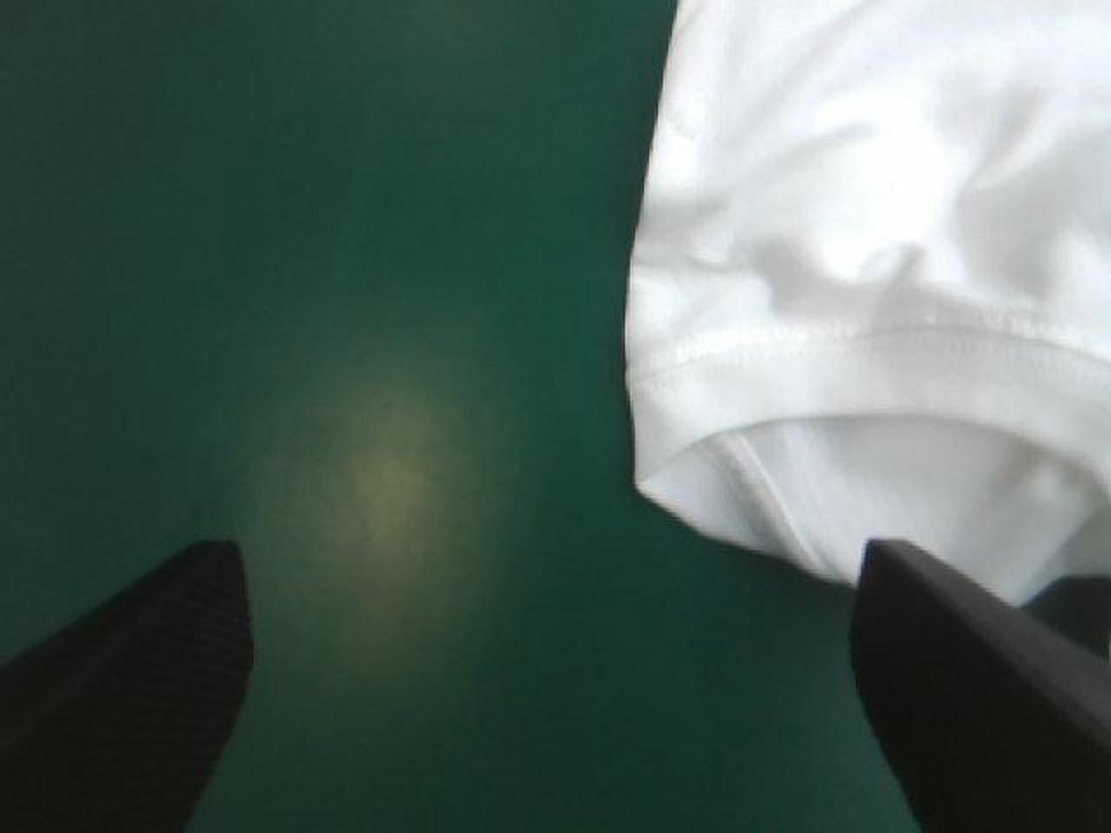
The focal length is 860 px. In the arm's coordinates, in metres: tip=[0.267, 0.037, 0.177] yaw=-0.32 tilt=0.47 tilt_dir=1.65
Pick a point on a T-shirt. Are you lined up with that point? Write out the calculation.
T-shirt: at (868, 261)
Spot straight below the gripper: (633, 521)
Offset right in the picture ≈ 0.060 m
Offset up in the picture ≈ 0.064 m
Picture right, in the arm's axes = (cos(yaw), sin(yaw)) = (cos(-0.32), sin(-0.32)) = (0.949, -0.315)
Picture up, in the arm's axes = (-sin(yaw), cos(yaw)) = (0.315, 0.949)
Move = offset right × picture right + offset up × picture up = 0.060 × (0.949, -0.315) + 0.064 × (0.315, 0.949) = (0.077, 0.042) m
Goal = tip + move = (0.267, 0.037) + (0.077, 0.042) = (0.344, 0.079) m
Length of the move = √(0.077² + 0.042²) = 0.088 m
Lined up (within 0.02 m)? 0.088 ≥ 0.02, so no
